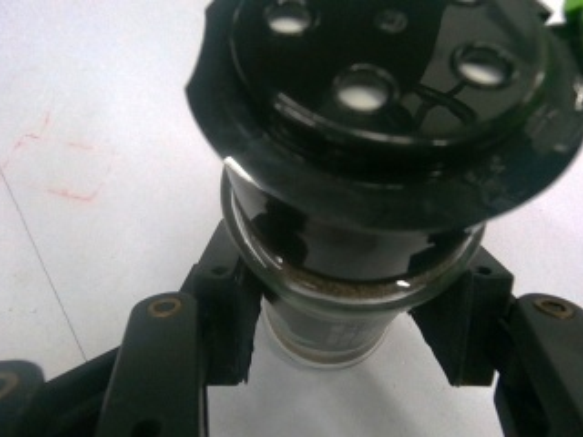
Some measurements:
nearer the camera, the spice jar at pixel column 350, row 301 or the spot at pixel column 70, row 295 - The spice jar at pixel column 350, row 301.
greater camera distance (the spot at pixel column 15, row 155, the spot at pixel column 494, row 326) - The spot at pixel column 15, row 155.
camera-nearest of the spot at pixel column 99, row 161 and the spot at pixel column 243, row 281 - The spot at pixel column 243, row 281.
the spot at pixel column 199, row 235 range from camera - 5.7 inches.
